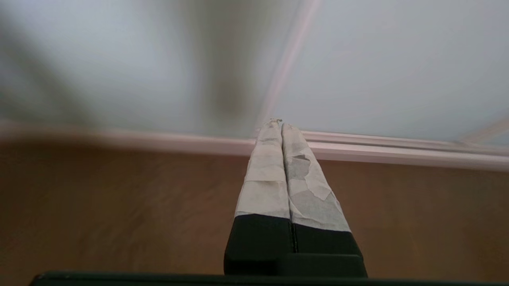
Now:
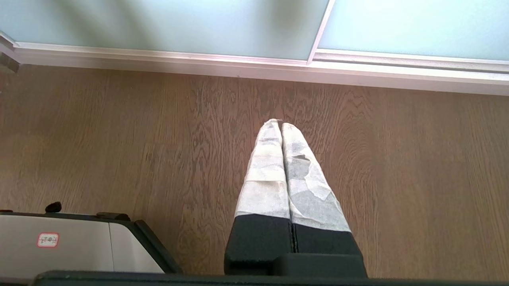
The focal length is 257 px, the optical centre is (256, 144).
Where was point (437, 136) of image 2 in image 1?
[369, 201]
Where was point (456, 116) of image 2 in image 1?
[383, 182]
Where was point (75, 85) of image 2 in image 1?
out of view
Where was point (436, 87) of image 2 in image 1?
[364, 156]
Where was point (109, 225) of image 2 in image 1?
out of view
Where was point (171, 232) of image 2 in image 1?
out of view
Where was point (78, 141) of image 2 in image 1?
out of view
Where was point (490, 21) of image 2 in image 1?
[396, 113]
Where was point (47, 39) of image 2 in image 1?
out of view
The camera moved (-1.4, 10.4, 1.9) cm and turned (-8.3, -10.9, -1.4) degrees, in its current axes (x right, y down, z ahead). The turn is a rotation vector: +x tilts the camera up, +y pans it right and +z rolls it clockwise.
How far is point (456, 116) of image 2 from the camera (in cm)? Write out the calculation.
In image 1: (383, 182)
Lens distortion: small
Corrected for the turn = (383, 182) rotated by (8.3, 10.9, 1.4) degrees = (448, 151)
Parallax in y = 151 - 116 = 35 px
Pixels from centre = 151 - 144 = 7 px
Depth = (focal length * move down - pixels from centre * move ahead) / parallax = (257 * 10.4 - 7 * 1.9) / 35 = (2672.8 - 13.3) / 35 = 2659.5 / 35 = 76.0 cm
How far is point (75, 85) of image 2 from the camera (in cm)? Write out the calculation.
In image 1: out of view, so can't triangulate
Depth ≈ 75.7 cm
